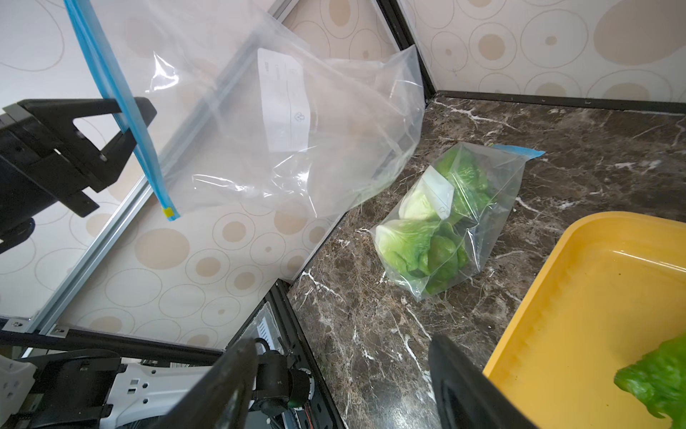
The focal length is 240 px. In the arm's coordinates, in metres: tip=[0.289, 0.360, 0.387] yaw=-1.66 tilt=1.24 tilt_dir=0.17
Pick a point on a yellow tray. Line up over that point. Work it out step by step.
Yellow tray: at (604, 306)
Going straight down, the gripper lands at: (508, 404)
Error right in the picture ≈ 0.146 m
Error up in the picture ≈ 0.090 m
Picture right, in the arm's axes = (cos(yaw), sin(yaw)) = (cos(-1.66), sin(-1.66)) = (-0.089, -0.996)
Picture up, in the arm's axes = (-sin(yaw), cos(yaw)) = (0.996, -0.089)
Move = error right × picture right + error up × picture up = 0.146 × (-0.089, -0.996) + 0.090 × (0.996, -0.089) = (0.077, -0.153) m
New position = tip + move = (0.289, 0.360) + (0.077, -0.153) = (0.366, 0.207) m
Length of the move = √(0.077² + (-0.153)²) = 0.171 m
Lined up to begin with (within 0.02 m)? 0.171 ≥ 0.02, so no
